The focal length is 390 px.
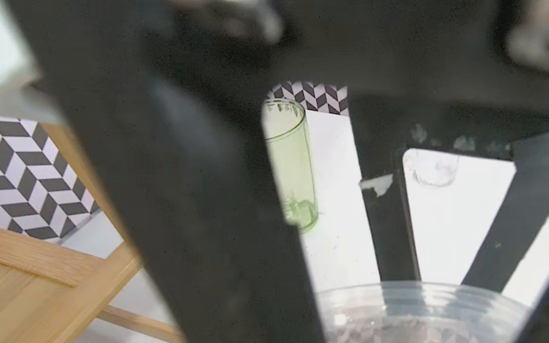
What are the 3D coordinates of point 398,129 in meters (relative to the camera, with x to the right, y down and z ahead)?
(0.036, -0.011, 0.108)

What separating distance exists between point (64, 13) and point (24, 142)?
642mm

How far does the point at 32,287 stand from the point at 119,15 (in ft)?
0.932

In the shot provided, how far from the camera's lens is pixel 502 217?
0.317 feet

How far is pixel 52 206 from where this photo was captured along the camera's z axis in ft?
2.063

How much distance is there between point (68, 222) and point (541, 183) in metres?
0.657

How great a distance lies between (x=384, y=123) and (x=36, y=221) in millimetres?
611

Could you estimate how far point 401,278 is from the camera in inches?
4.29

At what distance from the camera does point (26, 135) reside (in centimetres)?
60.3

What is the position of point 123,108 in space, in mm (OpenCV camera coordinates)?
(-10, -4, 32)

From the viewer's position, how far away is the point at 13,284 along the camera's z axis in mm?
277

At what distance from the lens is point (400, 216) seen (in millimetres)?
110

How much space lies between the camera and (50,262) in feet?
0.928

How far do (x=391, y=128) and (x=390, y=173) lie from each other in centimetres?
1.2

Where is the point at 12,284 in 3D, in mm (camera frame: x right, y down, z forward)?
(-153, 67, 277)

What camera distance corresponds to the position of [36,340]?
0.232 meters

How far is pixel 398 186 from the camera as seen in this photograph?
11.0 cm
